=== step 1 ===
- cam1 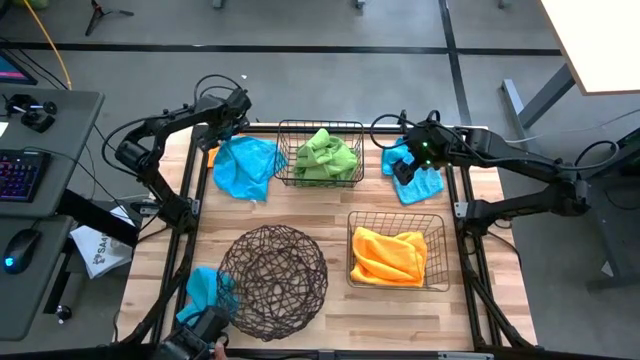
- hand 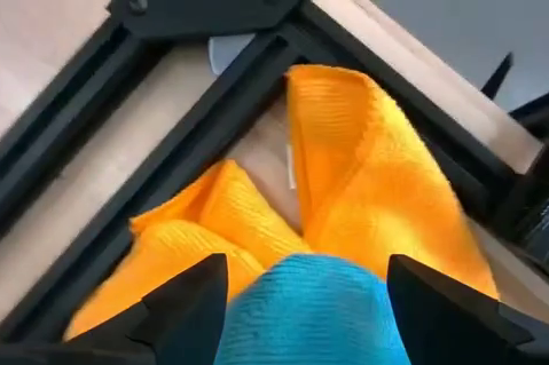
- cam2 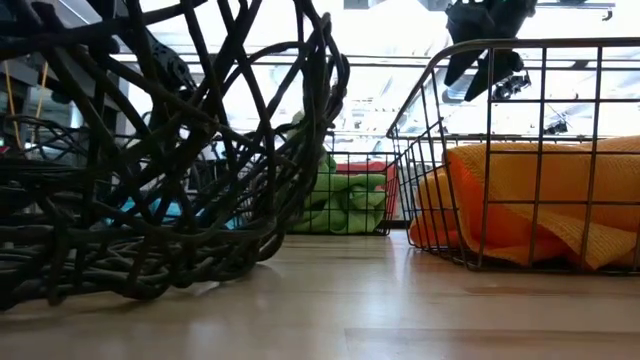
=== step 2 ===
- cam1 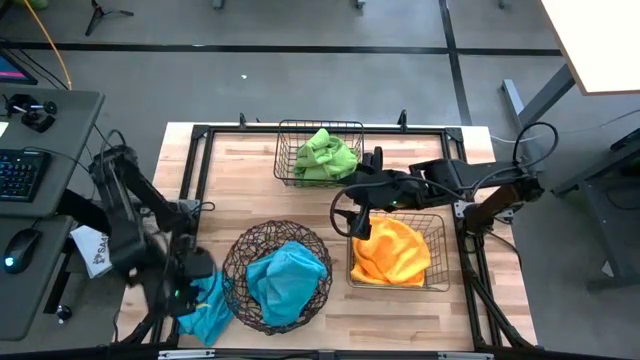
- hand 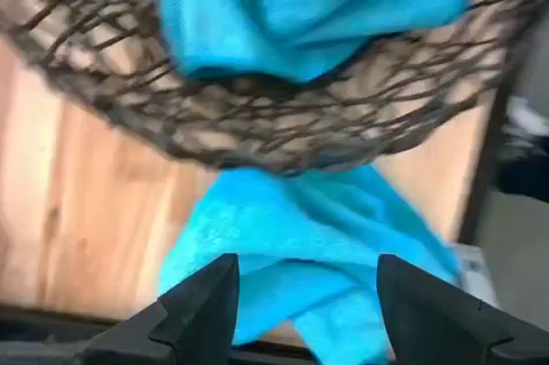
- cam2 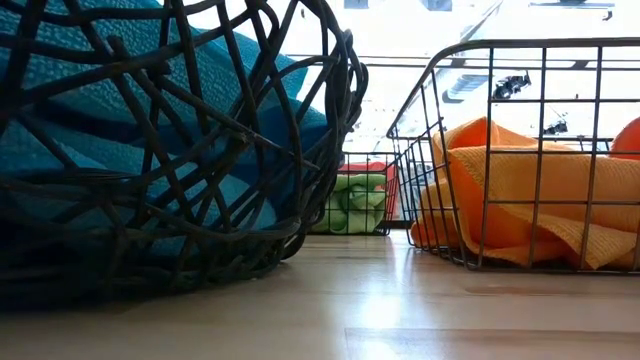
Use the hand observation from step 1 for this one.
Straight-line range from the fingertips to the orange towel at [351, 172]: 53 millimetres.
